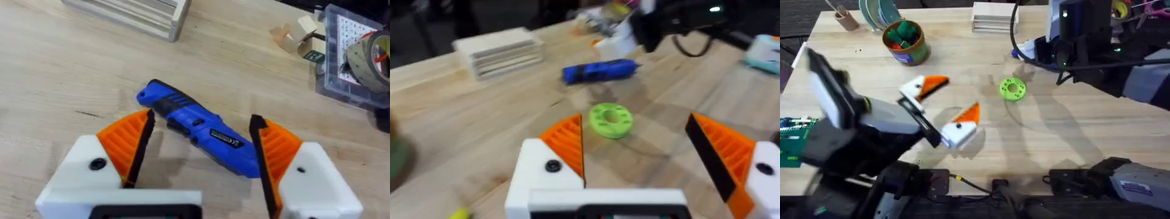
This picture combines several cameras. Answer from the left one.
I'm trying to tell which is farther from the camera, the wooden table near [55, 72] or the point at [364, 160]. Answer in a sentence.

In terms of distance to the camera, between the wooden table near [55, 72] and the point at [364, 160] the larger belongs to the point at [364, 160].

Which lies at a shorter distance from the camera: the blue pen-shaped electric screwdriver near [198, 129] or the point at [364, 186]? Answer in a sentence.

Of the blue pen-shaped electric screwdriver near [198, 129] and the point at [364, 186], the shallower in depth is the blue pen-shaped electric screwdriver near [198, 129].

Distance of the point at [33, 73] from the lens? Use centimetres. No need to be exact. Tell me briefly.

The point at [33, 73] sits 30 centimeters from the camera.

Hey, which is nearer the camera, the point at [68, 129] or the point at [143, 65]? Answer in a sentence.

Of the point at [68, 129] and the point at [143, 65], nearest the camera position is the point at [68, 129].

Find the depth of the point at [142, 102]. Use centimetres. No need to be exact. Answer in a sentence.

The estimated depth of the point at [142, 102] from the camera is 31 centimeters.

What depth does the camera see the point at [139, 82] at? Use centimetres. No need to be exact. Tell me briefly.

The scene depth at the point at [139, 82] is 34 centimeters.

